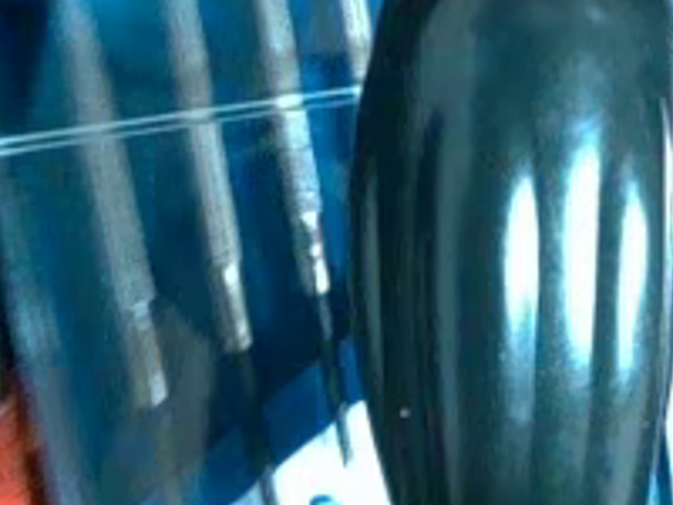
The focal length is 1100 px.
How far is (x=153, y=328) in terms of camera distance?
13.0 cm

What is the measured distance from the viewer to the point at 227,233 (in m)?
0.13

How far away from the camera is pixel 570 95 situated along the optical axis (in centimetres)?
6.1

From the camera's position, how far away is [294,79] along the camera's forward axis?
126 millimetres

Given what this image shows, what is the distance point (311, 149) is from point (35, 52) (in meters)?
0.03

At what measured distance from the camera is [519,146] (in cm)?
6.2

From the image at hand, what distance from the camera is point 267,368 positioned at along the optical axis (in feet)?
0.43

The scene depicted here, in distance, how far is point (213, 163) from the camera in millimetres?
126

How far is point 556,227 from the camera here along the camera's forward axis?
0.207 ft

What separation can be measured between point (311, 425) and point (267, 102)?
0.04m

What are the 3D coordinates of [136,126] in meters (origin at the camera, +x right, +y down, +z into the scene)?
(-0.021, -0.014, 0.126)

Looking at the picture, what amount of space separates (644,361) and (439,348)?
0.043 ft

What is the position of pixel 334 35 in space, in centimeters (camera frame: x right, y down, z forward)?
(0.0, -2.5, 12.7)

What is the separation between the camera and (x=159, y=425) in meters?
0.13

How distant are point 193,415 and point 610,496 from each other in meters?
0.07

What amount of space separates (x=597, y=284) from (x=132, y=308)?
0.07 m

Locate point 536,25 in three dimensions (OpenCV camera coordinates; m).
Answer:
(0.011, -0.013, 0.061)
